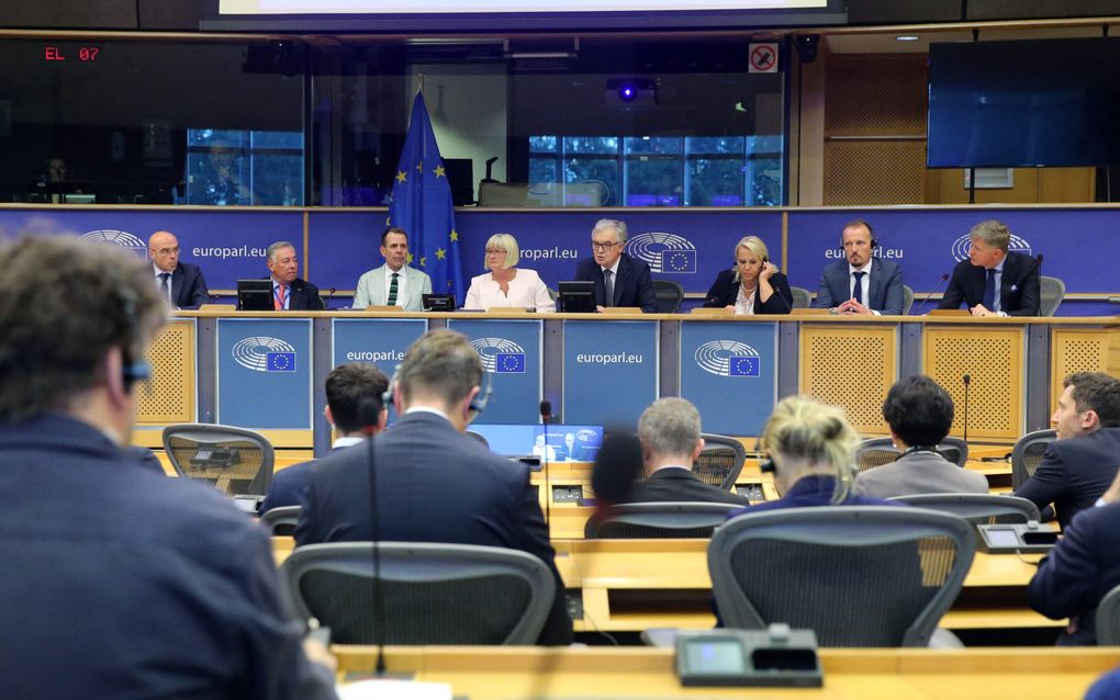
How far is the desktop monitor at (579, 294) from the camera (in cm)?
768.4
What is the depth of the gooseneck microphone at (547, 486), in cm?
296.7
